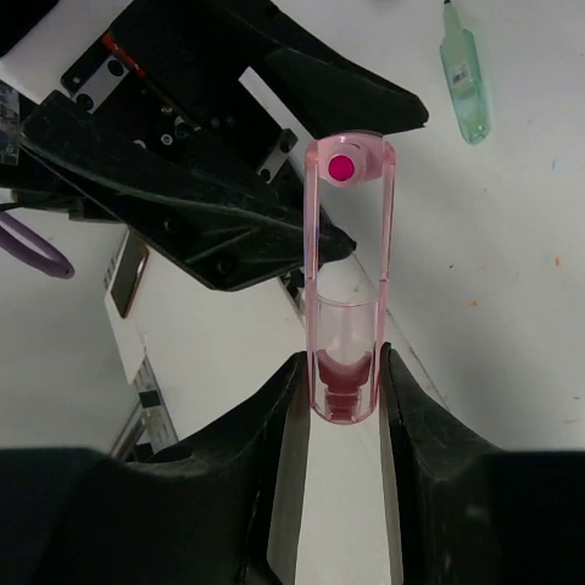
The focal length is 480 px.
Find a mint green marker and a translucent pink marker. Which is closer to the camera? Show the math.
Mint green marker: pixel (456, 49), depth ≈ 35.6 cm
Translucent pink marker: pixel (345, 332), depth ≈ 14.7 cm
Compare the depths: 14.7 < 35.6
Closer: translucent pink marker
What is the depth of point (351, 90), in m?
0.206
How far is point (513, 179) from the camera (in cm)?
34.1
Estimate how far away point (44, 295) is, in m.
0.995
